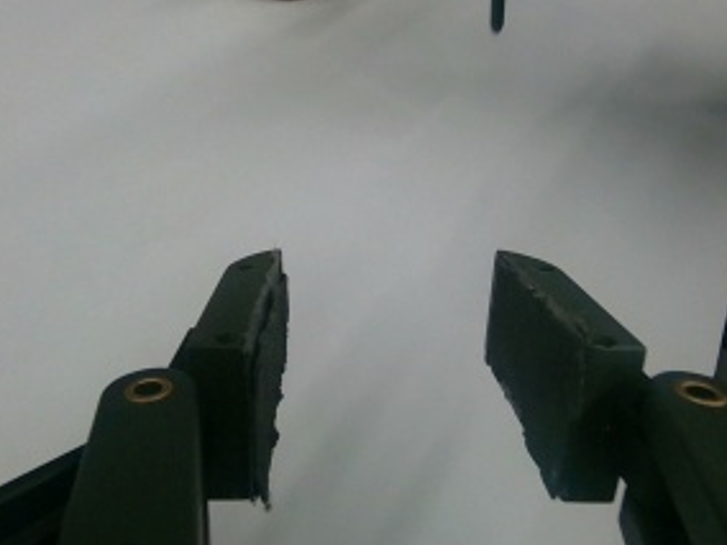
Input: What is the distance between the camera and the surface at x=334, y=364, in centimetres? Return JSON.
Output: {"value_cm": 20.2}
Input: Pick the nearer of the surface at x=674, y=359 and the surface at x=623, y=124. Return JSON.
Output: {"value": "surface at x=674, y=359"}
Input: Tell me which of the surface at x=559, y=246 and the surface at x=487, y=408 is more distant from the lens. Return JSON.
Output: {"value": "surface at x=559, y=246"}
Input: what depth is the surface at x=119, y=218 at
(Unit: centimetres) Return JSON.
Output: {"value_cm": 22.8}
